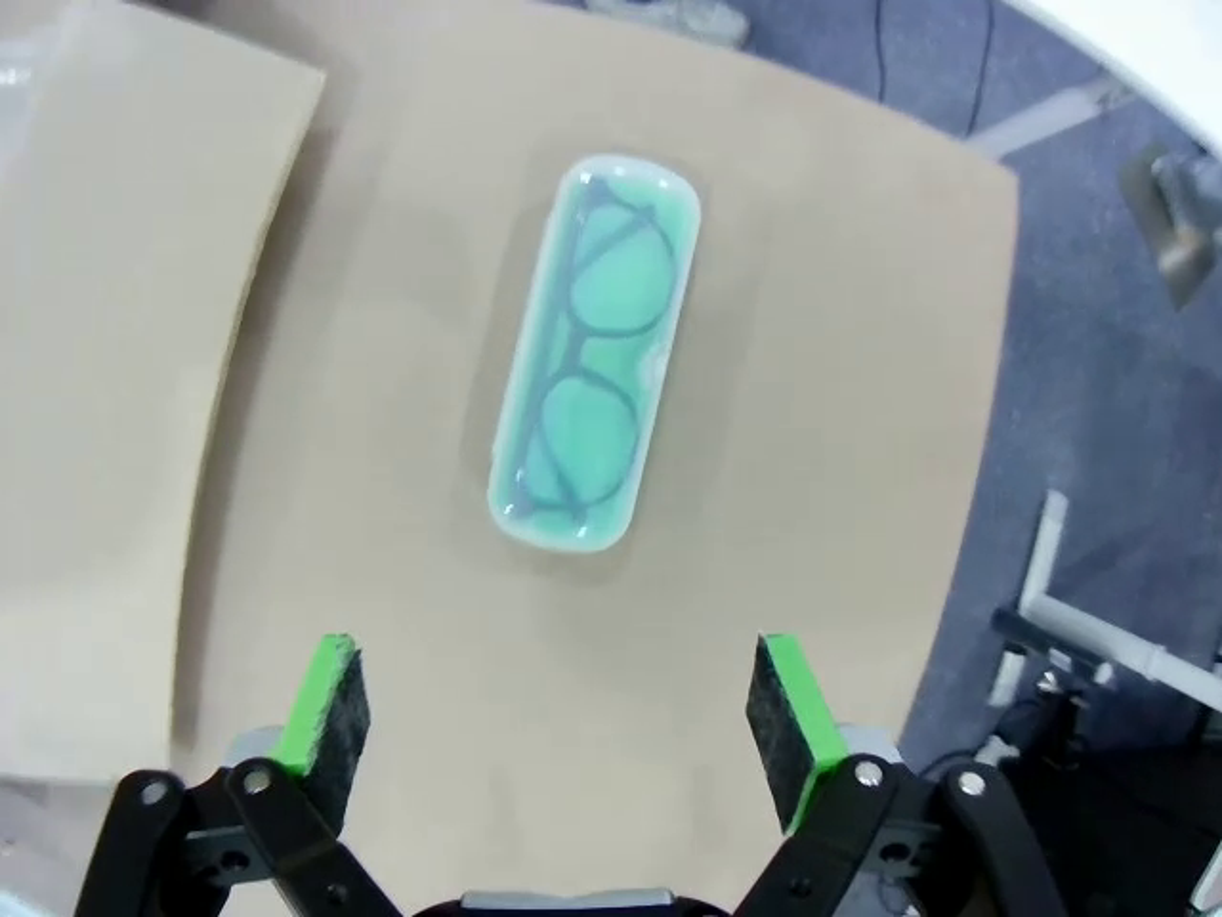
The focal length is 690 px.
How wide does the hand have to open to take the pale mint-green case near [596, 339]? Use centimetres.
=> The physical width of the pale mint-green case near [596, 339] comes out to 6.1 cm.
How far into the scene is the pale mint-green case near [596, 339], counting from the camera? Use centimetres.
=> Along the camera's viewing axis, the pale mint-green case near [596, 339] is 27.8 cm out.
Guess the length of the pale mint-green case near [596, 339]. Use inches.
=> The estimated length of the pale mint-green case near [596, 339] is 6.7 in.
